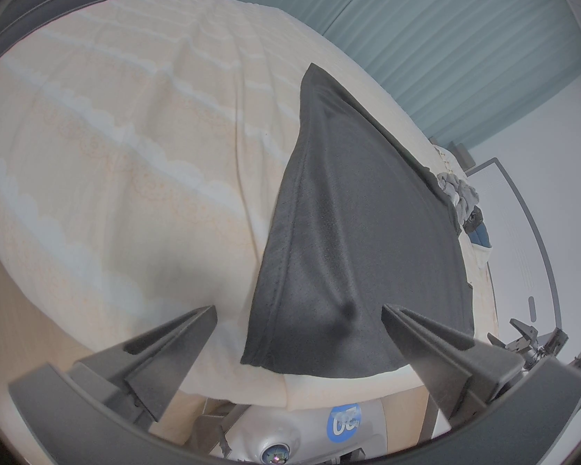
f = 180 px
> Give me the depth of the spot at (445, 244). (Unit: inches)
13.1 inches
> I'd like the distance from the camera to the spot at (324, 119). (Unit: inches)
8.0 inches
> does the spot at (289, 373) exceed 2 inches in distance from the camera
Yep
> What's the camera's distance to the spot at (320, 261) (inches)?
5.0 inches
